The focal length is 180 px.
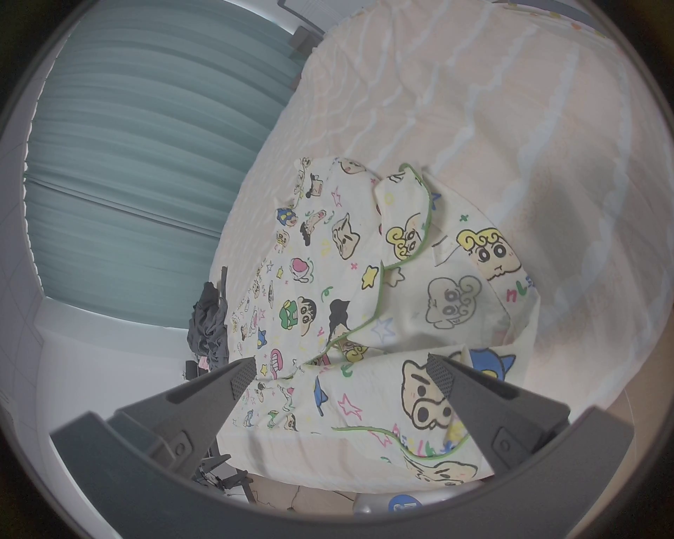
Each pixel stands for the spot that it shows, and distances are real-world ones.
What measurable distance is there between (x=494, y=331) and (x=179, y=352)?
2.906 m

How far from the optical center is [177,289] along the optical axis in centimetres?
162.8

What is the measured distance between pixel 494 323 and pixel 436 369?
59 millimetres

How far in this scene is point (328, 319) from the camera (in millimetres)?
204

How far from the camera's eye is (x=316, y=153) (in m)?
0.335

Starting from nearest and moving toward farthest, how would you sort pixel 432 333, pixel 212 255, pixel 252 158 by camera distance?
pixel 432 333 < pixel 252 158 < pixel 212 255

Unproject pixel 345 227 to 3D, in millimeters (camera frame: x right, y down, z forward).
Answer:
(10, -46, 196)

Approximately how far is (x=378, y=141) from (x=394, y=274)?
18.8 centimetres

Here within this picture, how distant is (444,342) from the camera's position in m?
0.110

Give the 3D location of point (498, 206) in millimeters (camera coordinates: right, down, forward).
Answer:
(125, -49, 107)

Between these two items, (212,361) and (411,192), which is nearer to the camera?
(411,192)

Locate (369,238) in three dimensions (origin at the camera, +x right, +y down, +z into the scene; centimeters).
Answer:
(3.2, -3.1, 17.7)

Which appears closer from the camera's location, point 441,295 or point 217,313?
point 441,295

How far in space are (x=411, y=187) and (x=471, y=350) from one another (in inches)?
5.25

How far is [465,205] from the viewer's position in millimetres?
124

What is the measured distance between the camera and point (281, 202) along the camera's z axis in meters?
0.344

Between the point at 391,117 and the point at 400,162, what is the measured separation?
9.1 cm

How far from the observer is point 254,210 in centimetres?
62.3

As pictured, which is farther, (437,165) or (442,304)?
(437,165)

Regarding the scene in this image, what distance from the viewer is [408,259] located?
14.7 centimetres

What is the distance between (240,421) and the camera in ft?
0.999

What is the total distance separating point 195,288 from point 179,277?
0.241 meters

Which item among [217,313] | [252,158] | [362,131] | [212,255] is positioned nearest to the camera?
[362,131]
